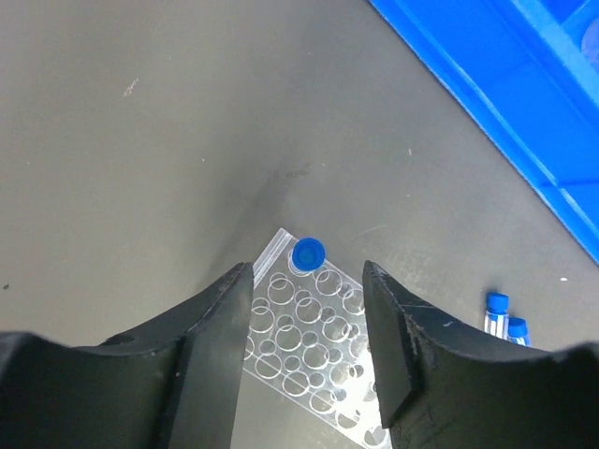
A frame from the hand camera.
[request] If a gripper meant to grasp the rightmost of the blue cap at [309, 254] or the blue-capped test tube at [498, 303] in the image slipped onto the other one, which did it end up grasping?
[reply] The blue cap
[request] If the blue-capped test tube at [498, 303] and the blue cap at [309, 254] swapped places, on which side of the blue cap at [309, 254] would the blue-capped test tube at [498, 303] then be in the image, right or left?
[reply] Left
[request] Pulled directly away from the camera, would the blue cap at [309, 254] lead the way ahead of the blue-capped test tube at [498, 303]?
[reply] No
